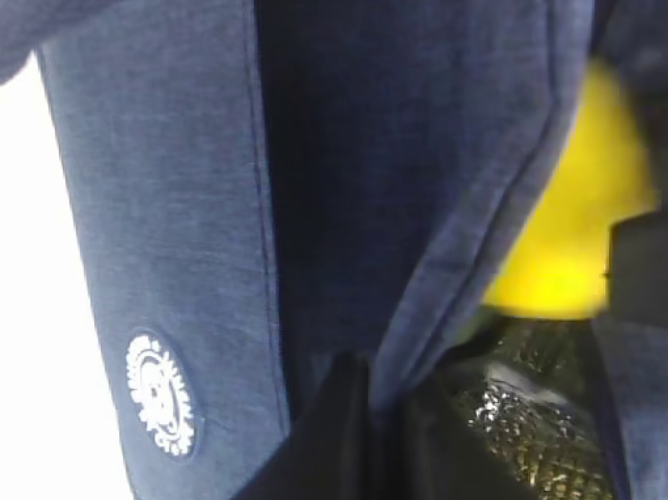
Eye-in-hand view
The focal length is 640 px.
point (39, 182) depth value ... 237 millimetres
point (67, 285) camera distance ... 244 millimetres
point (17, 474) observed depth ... 242 millimetres
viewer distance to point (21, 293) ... 238 millimetres
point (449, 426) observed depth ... 90 millimetres
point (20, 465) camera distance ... 242 millimetres
